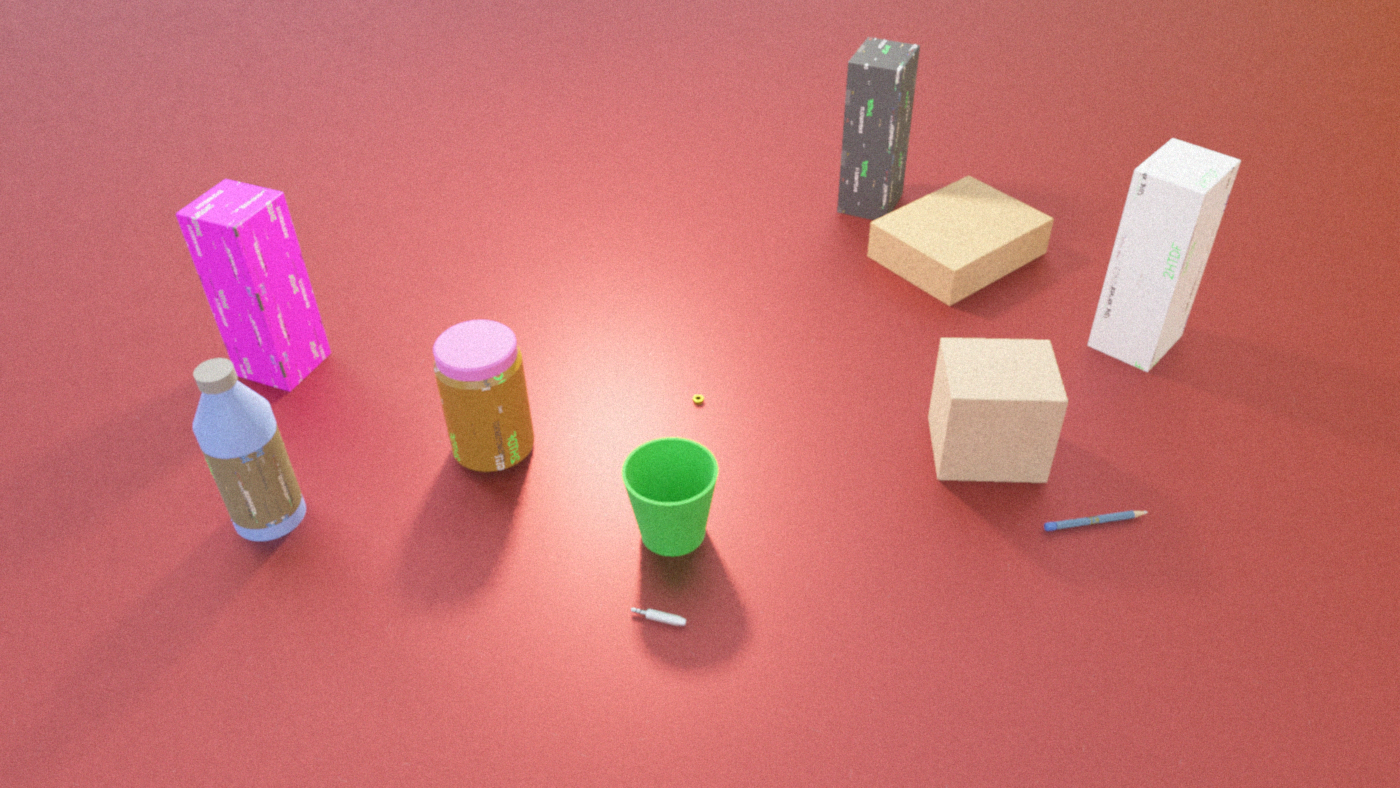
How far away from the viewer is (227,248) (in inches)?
40.02

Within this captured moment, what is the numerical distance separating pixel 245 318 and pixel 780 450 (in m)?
0.532

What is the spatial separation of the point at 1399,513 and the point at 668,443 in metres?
0.643

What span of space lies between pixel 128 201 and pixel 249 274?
51.0 centimetres

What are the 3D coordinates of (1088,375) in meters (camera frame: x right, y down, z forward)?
(0.392, -0.019, 1.120)

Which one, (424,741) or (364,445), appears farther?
(364,445)

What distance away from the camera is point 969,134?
1508mm

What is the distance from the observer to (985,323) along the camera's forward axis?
1.188 metres

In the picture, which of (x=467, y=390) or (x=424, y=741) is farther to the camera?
(x=467, y=390)

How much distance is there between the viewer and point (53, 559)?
0.957 metres

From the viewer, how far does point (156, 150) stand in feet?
4.959

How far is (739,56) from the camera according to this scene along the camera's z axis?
5.607ft

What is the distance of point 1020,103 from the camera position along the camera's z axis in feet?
5.165

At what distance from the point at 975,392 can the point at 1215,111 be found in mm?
860

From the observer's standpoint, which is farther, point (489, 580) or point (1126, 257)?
point (1126, 257)

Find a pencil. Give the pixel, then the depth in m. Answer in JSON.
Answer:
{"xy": [1092, 520], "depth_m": 0.963}

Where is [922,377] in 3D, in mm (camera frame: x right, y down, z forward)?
(225, -17, 1122)

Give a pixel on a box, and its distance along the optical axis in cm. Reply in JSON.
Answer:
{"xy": [996, 410], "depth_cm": 95.3}

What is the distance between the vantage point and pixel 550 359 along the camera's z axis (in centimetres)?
115.4
